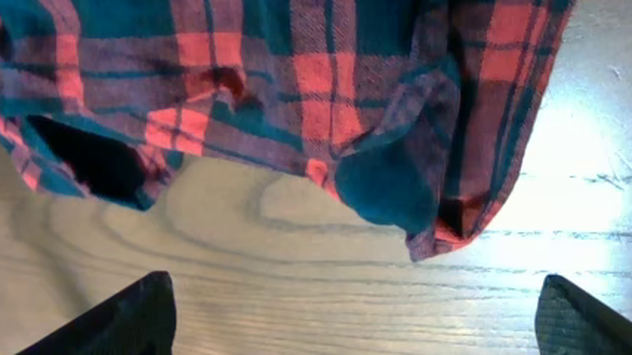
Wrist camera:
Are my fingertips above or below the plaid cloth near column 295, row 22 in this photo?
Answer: Below
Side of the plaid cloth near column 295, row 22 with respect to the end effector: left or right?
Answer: Left
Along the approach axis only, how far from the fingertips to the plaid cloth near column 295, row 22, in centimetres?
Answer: Around 7.9 centimetres
